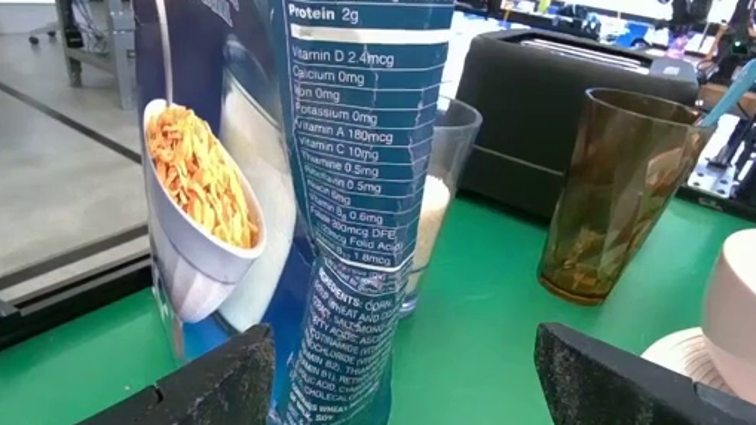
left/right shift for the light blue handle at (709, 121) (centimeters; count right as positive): +22.5
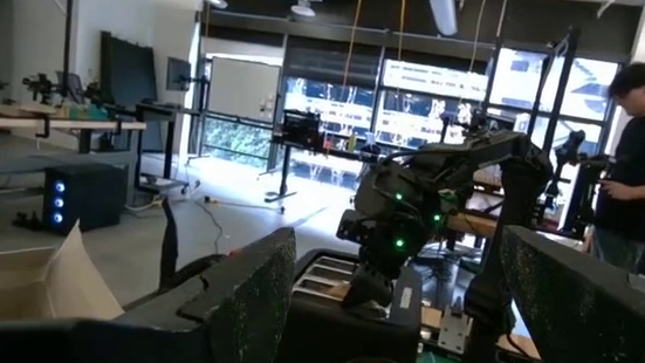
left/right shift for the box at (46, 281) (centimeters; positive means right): -20.5
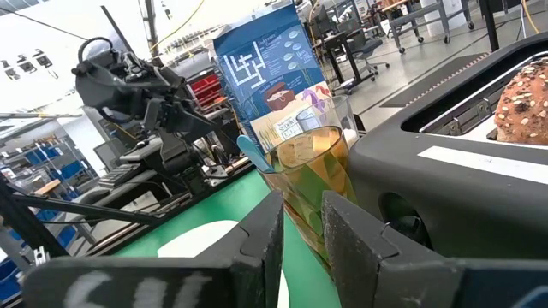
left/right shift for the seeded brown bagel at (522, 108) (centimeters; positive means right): +13.4
